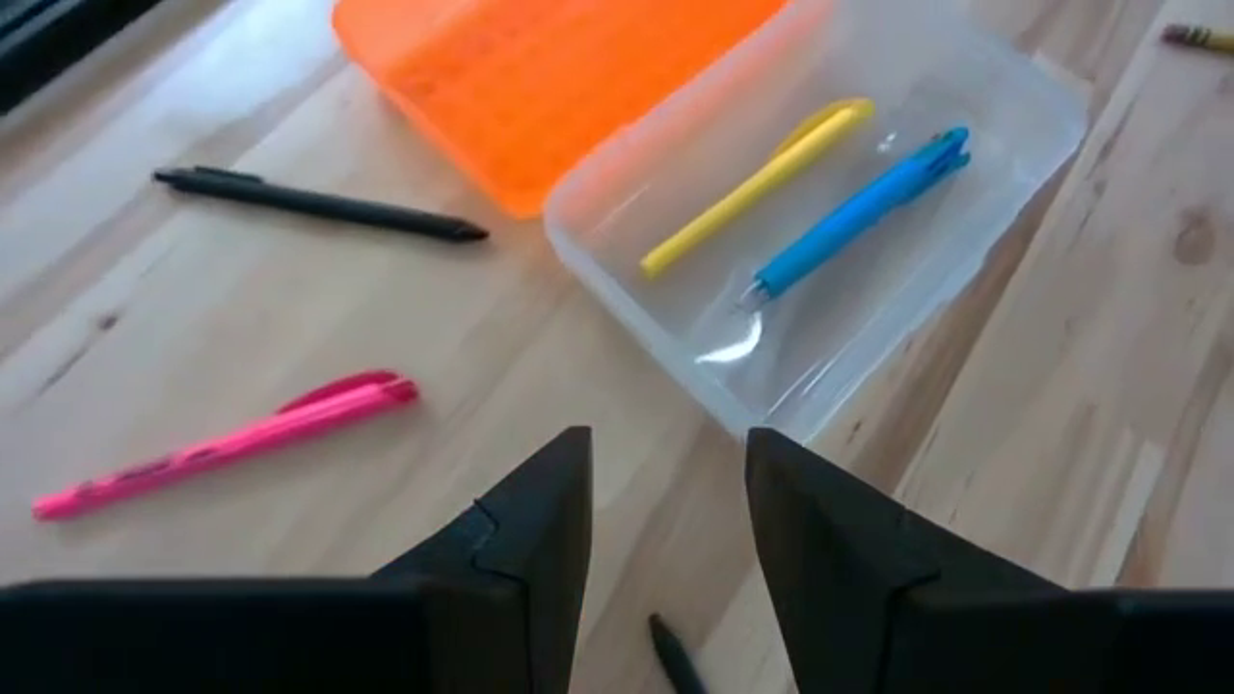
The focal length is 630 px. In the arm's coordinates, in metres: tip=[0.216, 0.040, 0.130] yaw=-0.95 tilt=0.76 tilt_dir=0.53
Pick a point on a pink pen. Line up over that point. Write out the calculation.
Pink pen: at (220, 448)
Where the gripper would land: (618, 546)
Offset right in the image ≈ -0.146 m
Offset up in the image ≈ 0.031 m
Image right, in the arm's axes = (cos(yaw), sin(yaw)) = (cos(-0.95), sin(-0.95)) = (0.582, -0.813)
Image up, in the arm's axes = (-sin(yaw), cos(yaw)) = (0.813, 0.582)
Move = offset right · image right + offset up · image up = -0.146 · (0.582, -0.813) + 0.031 · (0.813, 0.582) = (-0.060, 0.137) m
New position = tip + move = (0.216, 0.040) + (-0.060, 0.137) = (0.156, 0.177) m
Length of the move = √((-0.060)² + 0.137²) = 0.150 m
Lined up before moving (within 0.02 m)? 0.150 ≥ 0.02, so no
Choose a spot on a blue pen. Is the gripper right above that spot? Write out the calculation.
Blue pen: at (860, 209)
Where the gripper would land: (618, 546)
Offset right in the image ≈ 0.106 m
Offset up in the image ≈ 0.141 m
Image right, in the arm's axes = (cos(yaw), sin(yaw)) = (cos(-0.95), sin(-0.95)) = (0.582, -0.813)
Image up, in the arm's axes = (-sin(yaw), cos(yaw)) = (0.813, 0.582)
Move = offset right · image right + offset up · image up = 0.106 · (0.582, -0.813) + 0.141 · (0.813, 0.582) = (0.176, -0.004) m
New position = tip + move = (0.216, 0.040) + (0.176, -0.004) = (0.392, 0.036) m
Length of the move = √(0.176² + (-0.004)²) = 0.176 m
Lined up (within 0.02 m)? 0.176 ≥ 0.02, so no
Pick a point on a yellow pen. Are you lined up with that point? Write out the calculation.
Yellow pen: at (758, 184)
Where the gripper would land: (618, 546)
Offset right in the image ≈ 0.061 m
Offset up in the image ≈ 0.154 m
Image right, in the arm's axes = (cos(yaw), sin(yaw)) = (cos(-0.95), sin(-0.95)) = (0.582, -0.813)
Image up, in the arm's axes = (-sin(yaw), cos(yaw)) = (0.813, 0.582)
Move = offset right · image right + offset up · image up = 0.061 · (0.582, -0.813) + 0.154 · (0.813, 0.582) = (0.161, 0.040) m
New position = tip + move = (0.216, 0.040) + (0.161, 0.040) = (0.377, 0.080) m
Length of the move = √(0.161² + 0.040²) = 0.166 m
Lined up (within 0.02 m)? 0.166 ≥ 0.02, so no
